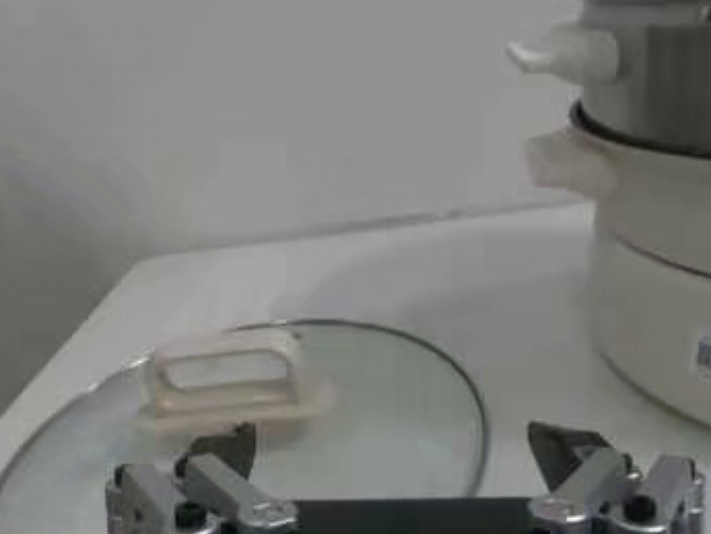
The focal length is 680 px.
| shallower of the spot at (501, 398) and the spot at (122, 110) | spot at (501, 398) |
| the spot at (250, 318) z distance from camera (centimeters) | 56 |
| foreground pick, the spot at (93, 438) vs the spot at (3, 112) | spot at (93, 438) |
| range delta the spot at (499, 190) minus the spot at (565, 60) (centimeters) | 36 |
| true distance the spot at (93, 438) to the spot at (565, 60) (centimeters) | 36 |
